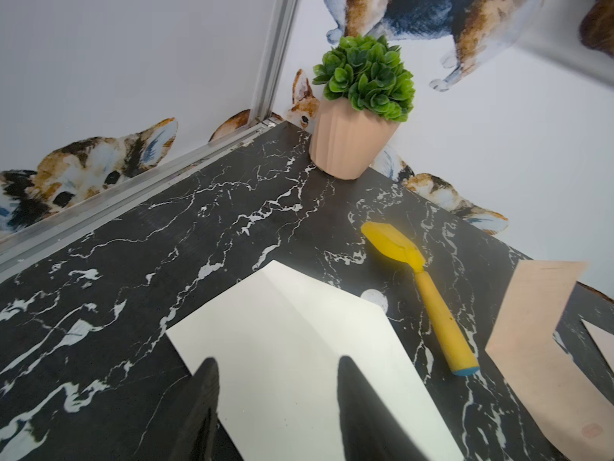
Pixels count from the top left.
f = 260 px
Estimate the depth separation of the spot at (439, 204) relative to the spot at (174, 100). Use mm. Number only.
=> 218
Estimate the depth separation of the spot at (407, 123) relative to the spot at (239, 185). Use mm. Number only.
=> 158
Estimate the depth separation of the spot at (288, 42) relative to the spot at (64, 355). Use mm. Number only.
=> 352
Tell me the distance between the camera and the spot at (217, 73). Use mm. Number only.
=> 400
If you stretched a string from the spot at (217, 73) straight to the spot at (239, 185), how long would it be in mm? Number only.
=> 192
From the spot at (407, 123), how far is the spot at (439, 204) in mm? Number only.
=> 172
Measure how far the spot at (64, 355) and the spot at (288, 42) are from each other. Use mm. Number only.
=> 577
